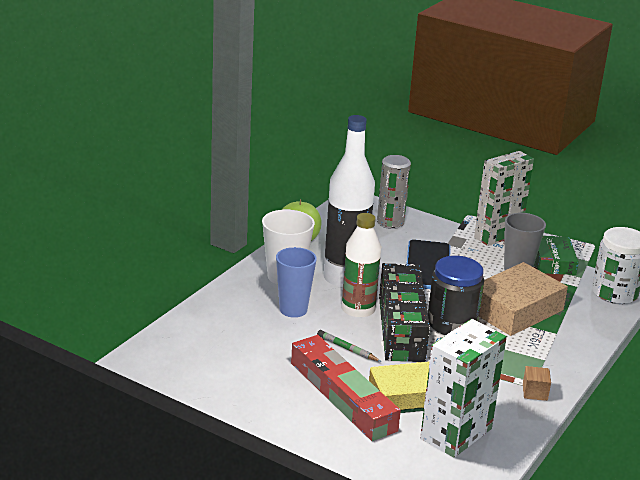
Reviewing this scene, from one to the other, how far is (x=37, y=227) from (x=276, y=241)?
1711 mm

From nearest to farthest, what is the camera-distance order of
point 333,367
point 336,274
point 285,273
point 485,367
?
1. point 485,367
2. point 333,367
3. point 285,273
4. point 336,274

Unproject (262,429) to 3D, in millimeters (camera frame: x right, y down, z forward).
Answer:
(-83, 272, 1725)

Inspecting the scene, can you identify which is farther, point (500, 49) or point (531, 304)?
point (500, 49)

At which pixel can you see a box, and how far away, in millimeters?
[520,298], 1983 millimeters

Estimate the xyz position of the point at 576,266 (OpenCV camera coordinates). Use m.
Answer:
(0.459, 0.047, 2.147)

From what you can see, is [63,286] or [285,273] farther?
[63,286]

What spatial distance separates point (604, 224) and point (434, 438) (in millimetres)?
2215

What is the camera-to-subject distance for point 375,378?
1786mm

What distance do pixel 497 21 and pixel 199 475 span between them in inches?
130.69

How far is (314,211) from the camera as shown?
2.172 meters

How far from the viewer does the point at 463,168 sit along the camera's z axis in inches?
160.08

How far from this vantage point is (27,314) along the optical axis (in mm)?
3146

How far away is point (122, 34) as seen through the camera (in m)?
5.001

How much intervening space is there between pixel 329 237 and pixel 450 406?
0.482 metres

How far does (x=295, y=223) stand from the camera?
2086 millimetres

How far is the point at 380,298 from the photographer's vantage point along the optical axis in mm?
2023

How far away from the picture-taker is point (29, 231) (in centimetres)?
352.6
